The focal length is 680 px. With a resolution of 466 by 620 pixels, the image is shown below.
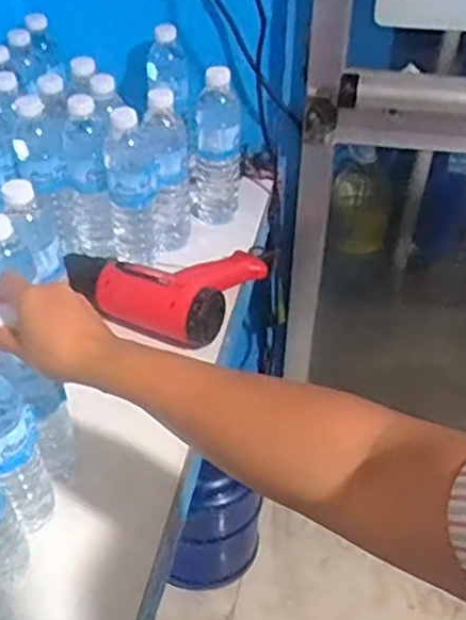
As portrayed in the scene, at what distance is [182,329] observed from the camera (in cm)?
81.1

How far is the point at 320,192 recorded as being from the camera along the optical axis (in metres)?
1.16

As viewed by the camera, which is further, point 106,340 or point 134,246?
point 134,246

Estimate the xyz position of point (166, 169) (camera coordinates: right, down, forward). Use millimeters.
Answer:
(-85, -170, 910)

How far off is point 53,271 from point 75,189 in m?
0.19

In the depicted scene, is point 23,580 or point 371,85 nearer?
point 23,580

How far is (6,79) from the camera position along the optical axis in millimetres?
958

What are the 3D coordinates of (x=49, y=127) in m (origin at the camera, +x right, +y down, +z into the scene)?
(-0.225, -0.215, 0.884)

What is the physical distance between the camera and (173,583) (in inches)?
54.43

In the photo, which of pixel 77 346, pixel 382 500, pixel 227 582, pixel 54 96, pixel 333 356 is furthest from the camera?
pixel 333 356

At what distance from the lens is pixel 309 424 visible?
1.395 ft

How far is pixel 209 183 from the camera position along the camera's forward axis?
1011 millimetres

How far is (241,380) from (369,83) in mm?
637

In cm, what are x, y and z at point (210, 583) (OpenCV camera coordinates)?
(-4.8, 59.1, 139.3)

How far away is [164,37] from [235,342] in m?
0.57

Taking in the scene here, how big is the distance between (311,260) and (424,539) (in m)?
0.93

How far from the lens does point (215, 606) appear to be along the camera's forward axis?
1.41m

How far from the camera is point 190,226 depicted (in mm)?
1023

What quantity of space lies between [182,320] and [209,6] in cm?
47.6

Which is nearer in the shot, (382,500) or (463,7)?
(382,500)

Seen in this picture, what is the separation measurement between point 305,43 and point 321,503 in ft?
2.55

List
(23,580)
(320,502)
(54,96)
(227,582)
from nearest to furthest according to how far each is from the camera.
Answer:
(320,502) → (23,580) → (54,96) → (227,582)

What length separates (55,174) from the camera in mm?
903
